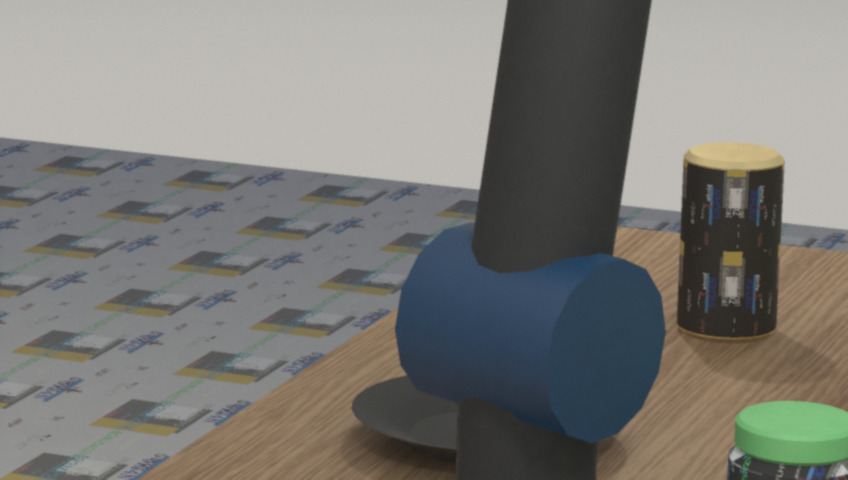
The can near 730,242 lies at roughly 6.7 ft from the camera.
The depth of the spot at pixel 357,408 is 6.0 ft.
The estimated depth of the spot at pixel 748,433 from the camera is 5.0 ft.
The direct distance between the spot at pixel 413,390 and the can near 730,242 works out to 0.9 ft.
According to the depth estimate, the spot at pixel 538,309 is 4.8 ft from the camera.
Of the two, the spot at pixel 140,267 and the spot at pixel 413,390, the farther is the spot at pixel 140,267.
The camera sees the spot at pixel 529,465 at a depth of 5.0 ft.
